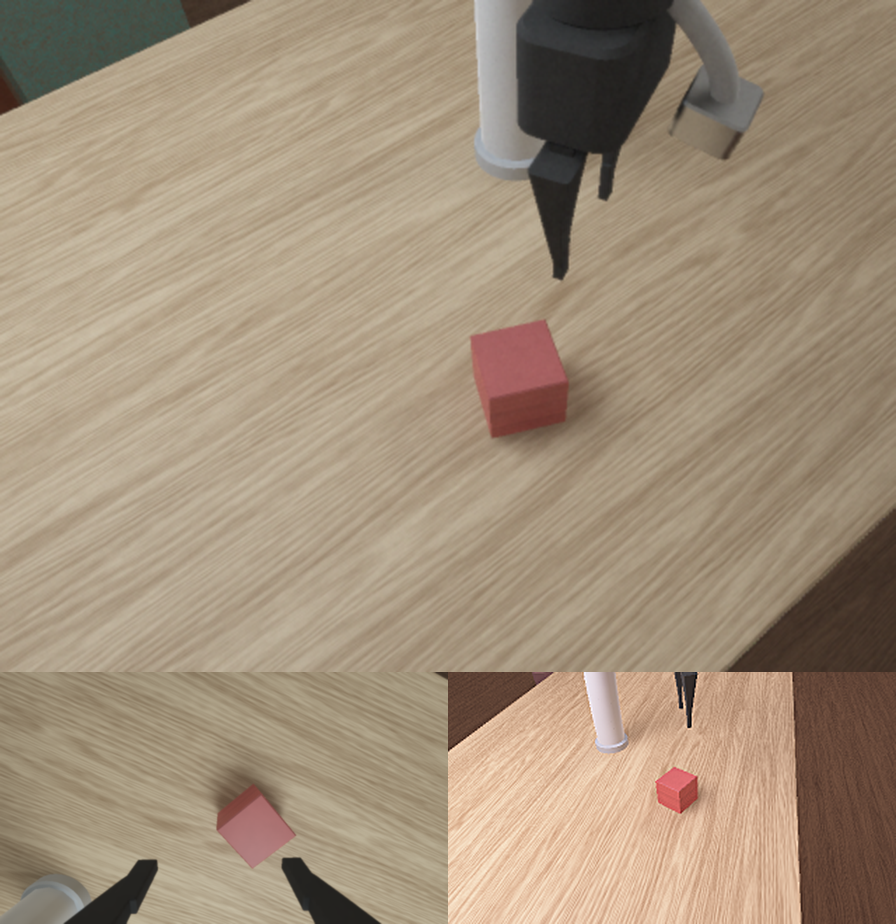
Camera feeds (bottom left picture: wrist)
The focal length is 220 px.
<question>fingertips—the cube distance?
[A] 23 centimeters [B] 12 centimeters</question>
<answer>B</answer>
